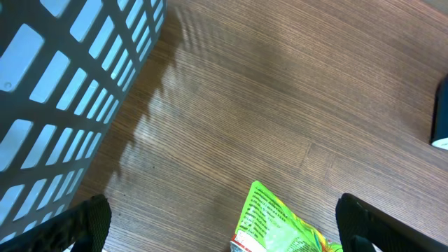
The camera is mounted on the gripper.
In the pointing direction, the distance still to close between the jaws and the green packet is 10.4 cm.
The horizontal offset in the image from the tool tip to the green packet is 5.2 cm to the right.
